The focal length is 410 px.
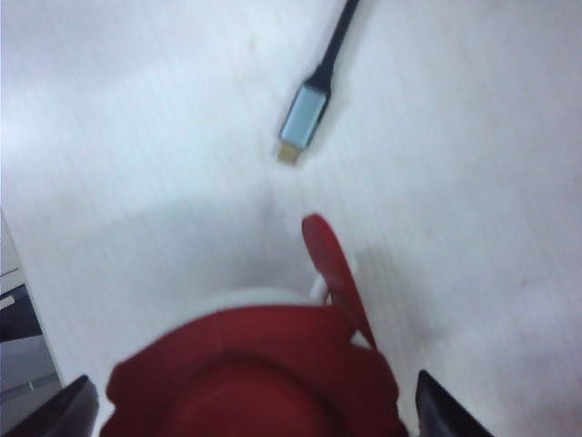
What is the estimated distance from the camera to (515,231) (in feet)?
0.490

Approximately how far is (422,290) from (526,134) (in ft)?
0.226

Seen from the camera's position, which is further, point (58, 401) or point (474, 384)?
point (474, 384)

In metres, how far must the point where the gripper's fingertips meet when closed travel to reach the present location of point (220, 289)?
0.058

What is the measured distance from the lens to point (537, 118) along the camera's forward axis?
0.500ft

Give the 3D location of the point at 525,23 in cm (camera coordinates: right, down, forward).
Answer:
(8.6, -7.3, 15.5)

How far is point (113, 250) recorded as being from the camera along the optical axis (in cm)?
15.1

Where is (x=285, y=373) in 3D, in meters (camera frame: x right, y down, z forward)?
(-0.002, 0.031, 0.081)

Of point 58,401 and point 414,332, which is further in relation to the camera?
point 414,332

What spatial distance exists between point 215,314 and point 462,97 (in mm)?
121

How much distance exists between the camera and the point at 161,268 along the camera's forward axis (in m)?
0.150

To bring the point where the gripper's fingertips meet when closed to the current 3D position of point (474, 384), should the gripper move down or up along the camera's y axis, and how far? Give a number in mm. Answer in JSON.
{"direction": "down", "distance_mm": 21}

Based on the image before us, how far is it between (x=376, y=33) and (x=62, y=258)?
14.3 cm

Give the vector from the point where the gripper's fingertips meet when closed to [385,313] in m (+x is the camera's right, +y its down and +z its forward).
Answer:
(0.041, -0.003, 0.052)

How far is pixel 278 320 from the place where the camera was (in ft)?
0.287

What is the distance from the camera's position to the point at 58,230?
15.2 cm

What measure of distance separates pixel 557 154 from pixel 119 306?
0.168 meters

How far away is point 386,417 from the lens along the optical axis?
85mm

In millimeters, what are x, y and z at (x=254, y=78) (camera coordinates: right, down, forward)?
(-16, -52, 155)

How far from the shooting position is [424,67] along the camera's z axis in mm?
155

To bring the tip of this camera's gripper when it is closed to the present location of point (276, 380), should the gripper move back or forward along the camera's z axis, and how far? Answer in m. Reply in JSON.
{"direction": "back", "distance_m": 0.017}

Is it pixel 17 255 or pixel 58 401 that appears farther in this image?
pixel 17 255

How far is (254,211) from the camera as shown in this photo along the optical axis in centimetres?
15.1

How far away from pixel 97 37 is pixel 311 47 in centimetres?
8.1

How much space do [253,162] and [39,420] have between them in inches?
3.94
